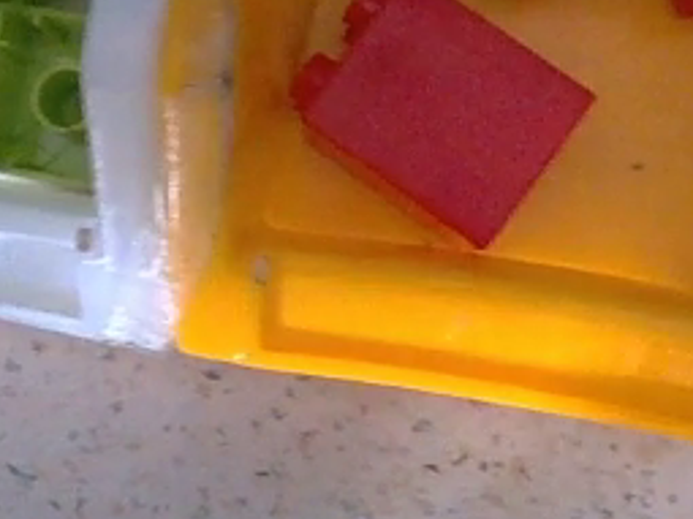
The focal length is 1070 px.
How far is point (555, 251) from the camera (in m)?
0.20
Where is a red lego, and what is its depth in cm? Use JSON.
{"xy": [438, 107], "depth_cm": 17.7}
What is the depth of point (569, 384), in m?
0.17
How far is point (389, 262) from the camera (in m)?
0.17
